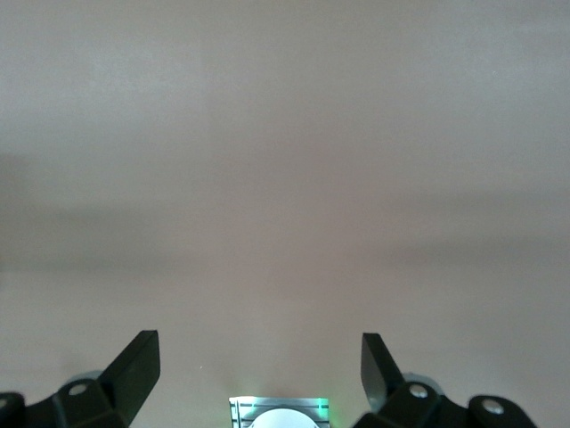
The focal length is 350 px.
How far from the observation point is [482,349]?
2.020 feet

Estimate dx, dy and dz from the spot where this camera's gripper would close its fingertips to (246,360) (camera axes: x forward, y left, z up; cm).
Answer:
(49.2, 6.8, -21.8)

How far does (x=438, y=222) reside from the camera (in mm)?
559

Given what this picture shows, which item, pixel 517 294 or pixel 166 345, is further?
pixel 166 345

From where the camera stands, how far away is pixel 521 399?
0.637 meters

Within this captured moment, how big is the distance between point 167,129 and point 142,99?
0.059 m

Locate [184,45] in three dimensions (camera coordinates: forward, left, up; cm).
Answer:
(51.3, 15.4, 25.4)

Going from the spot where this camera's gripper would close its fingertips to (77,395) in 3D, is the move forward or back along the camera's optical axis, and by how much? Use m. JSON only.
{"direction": "back", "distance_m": 0.061}

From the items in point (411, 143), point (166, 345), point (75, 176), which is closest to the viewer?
point (411, 143)

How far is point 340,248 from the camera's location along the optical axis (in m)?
0.582

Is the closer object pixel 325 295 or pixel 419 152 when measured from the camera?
pixel 419 152

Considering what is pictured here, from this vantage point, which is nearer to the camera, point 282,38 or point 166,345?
point 282,38

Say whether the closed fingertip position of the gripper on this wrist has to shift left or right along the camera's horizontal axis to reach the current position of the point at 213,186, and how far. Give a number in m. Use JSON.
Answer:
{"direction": "left", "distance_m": 0.111}

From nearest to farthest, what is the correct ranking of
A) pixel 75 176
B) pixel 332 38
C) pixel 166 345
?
pixel 332 38, pixel 75 176, pixel 166 345

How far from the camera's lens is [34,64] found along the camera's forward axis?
0.535m

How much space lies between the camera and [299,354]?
0.644 metres

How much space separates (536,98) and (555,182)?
0.133 meters

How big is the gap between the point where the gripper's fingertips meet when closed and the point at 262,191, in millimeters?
414

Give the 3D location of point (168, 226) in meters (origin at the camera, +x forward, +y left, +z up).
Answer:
(0.592, 0.204, -0.018)

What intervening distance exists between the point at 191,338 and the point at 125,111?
1.373 feet

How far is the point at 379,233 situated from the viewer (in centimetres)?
57.1

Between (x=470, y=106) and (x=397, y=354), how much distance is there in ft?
1.444

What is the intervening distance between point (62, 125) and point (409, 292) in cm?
64.4

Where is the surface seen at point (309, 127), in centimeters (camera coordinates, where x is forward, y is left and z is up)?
(53.3, -3.4, 13.6)

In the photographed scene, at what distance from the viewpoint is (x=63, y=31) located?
519 millimetres

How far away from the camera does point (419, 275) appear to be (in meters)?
0.585

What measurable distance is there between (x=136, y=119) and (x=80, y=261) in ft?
0.929
